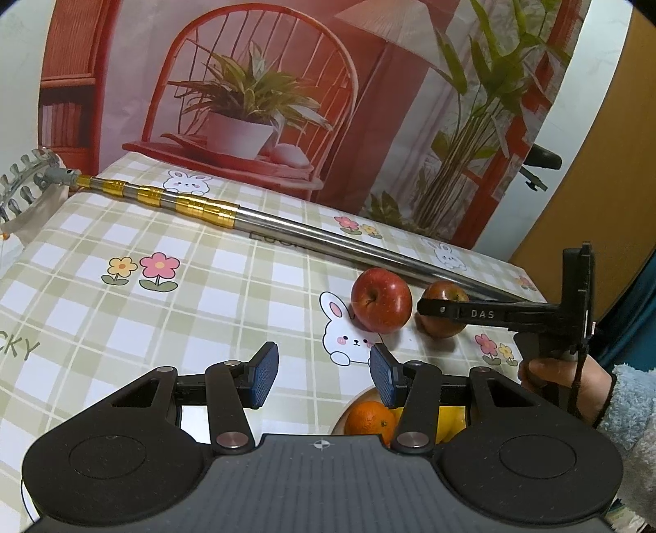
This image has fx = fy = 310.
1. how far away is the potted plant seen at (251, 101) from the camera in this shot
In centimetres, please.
52.6 centimeters.
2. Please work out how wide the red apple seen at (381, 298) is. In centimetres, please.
6.6 centimeters.
